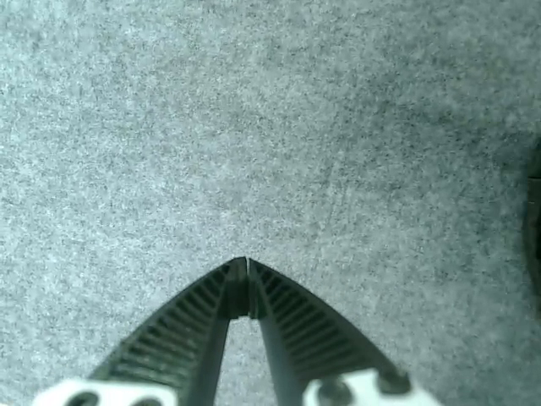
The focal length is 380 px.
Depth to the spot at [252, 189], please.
25.1cm.

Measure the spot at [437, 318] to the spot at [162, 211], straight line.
19.5cm.

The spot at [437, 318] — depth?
24.9cm.

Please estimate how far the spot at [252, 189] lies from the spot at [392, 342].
13.7cm.

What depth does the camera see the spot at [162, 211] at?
26.0cm.

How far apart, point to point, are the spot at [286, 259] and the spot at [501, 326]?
14.4cm.

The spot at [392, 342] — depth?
25.3cm.

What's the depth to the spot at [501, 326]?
24.6cm.

